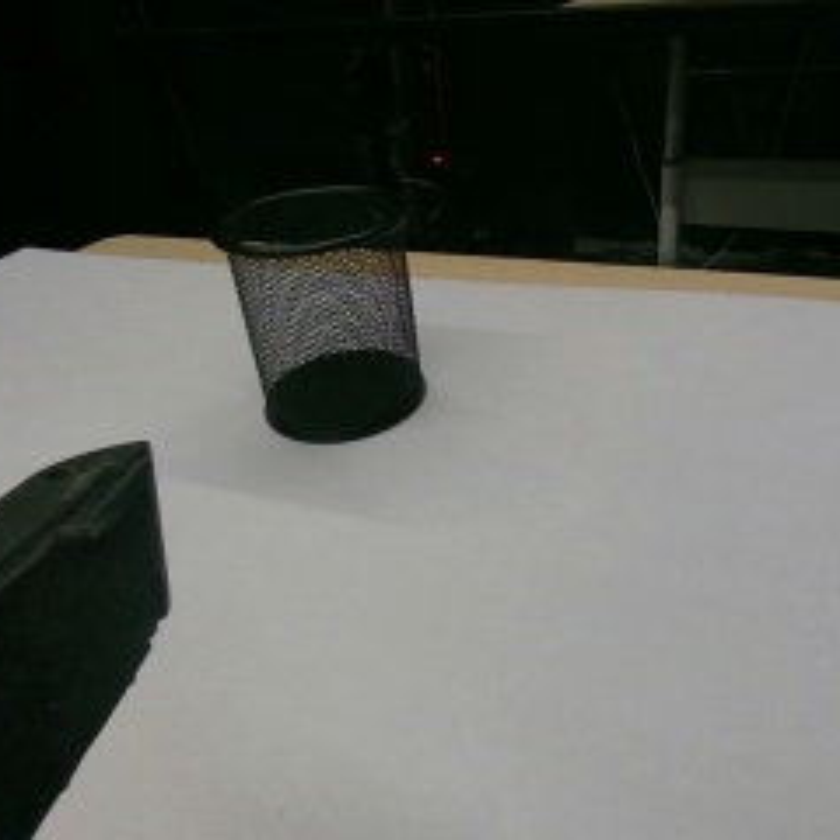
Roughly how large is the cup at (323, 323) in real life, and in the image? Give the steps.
Actual size ≈ 12.5 cm
Edge pixels: (306, 189), (338, 439)
Apparent size = √((338 - 306)² + (439 - 189)²) = 252 px
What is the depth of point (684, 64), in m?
1.518
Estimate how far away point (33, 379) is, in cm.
44.8
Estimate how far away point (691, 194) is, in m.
1.703
